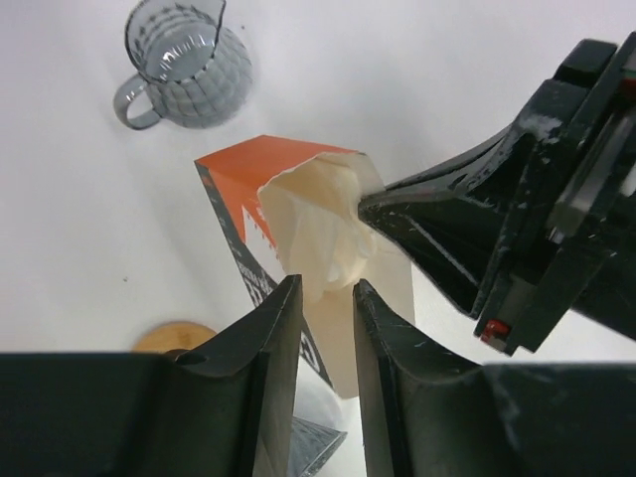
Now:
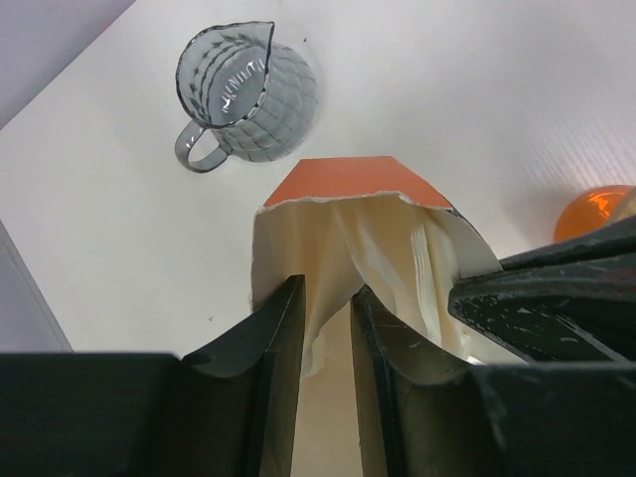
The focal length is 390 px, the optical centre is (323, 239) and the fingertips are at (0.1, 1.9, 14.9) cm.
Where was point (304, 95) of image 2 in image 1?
[242, 73]
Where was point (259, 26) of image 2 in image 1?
[212, 1]
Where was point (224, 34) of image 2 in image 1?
[177, 2]
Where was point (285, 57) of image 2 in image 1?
[229, 36]
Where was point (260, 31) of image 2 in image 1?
[212, 6]
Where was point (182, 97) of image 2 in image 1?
[129, 49]
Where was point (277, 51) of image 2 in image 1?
[223, 28]
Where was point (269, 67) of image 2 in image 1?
[219, 37]
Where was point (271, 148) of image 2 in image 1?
[206, 116]
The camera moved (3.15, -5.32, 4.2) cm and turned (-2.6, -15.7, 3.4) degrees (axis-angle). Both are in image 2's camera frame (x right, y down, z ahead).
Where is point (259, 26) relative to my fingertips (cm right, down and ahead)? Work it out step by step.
In image 1: (212, 1)
Lens distortion: small
Corrected for the turn = (212, 1) rotated by (2.6, 15.7, -3.4) degrees = (306, -9)
Parallax in x = 306 - 259 = 47 px
Pixels from centre = 306 - 323 = -17 px
Depth = (focal length · move right - pixels from centre · move ahead) / parallax = (390 · 3.15 - (-17) · 4.2) / 47 = (1228.5 - (-71.4)) / 47 = 1299.9 / 47 = 27.7 cm
Right of the camera ≈ -4.5 cm
Down from the camera ≈ -15.3 cm
From the fingertips = (right, down, depth) - fingertips = (-4.5, -15.3, 27.7) - (0.1, 1.9, 14.9) = (-4.6, -17.2, 12.8) cm
Between the fingers? no
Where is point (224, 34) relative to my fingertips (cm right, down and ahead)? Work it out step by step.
In image 1: (177, 2)
Lens distortion: small
Corrected for the turn = (177, 2) rotated by (2.6, 15.7, -3.4) degrees = (274, 0)
Parallax in x = 274 - 224 = 50 px
Pixels from centre = 274 - 323 = -49 px
Depth = (focal length · move right - pixels from centre · move ahead) / parallax = (390 · 3.15 - (-49) · 4.2) / 50 = (1228.5 - (-205.8)) / 50 = 1434.3 / 50 = 28.7 cm
Right of the camera ≈ -7.4 cm
Down from the camera ≈ -15.2 cm
From the fingertips = (right, down, depth) - fingertips = (-7.4, -15.2, 28.7) - (0.1, 1.9, 14.9) = (-7.5, -17.1, 13.8) cm
Between the fingers? no
